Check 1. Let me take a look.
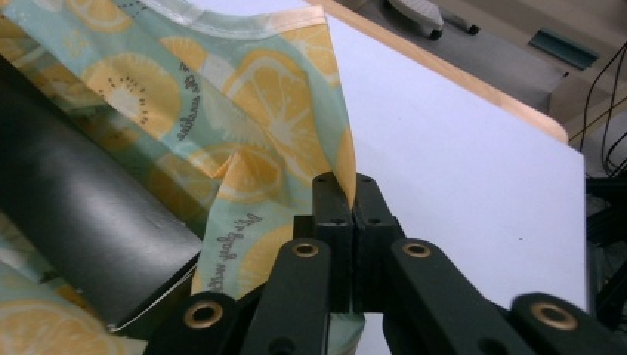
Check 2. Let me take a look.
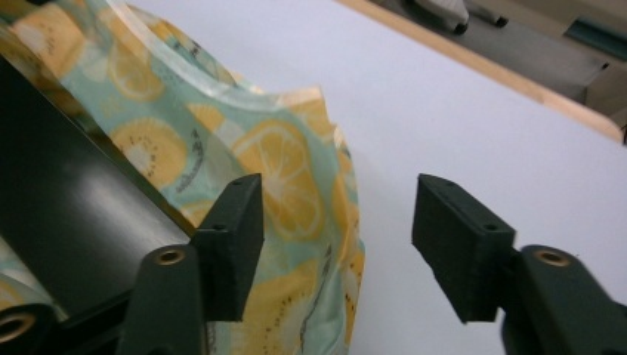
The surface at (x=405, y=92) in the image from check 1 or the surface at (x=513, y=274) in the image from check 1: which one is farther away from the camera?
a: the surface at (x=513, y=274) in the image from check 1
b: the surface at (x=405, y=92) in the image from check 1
b
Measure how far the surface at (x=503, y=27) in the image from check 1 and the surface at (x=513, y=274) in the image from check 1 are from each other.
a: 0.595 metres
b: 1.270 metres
b
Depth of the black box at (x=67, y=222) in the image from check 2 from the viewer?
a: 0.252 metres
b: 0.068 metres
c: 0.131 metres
c
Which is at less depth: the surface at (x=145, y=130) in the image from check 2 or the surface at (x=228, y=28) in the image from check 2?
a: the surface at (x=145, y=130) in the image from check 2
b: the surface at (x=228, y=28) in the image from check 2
a
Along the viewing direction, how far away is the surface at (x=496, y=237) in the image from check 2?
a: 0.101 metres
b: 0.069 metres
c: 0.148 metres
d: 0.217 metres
b
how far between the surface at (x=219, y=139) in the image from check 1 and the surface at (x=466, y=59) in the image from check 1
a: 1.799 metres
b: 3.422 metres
a
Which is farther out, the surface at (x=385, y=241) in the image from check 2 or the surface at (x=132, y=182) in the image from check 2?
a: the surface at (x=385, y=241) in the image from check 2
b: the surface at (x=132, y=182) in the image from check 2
a
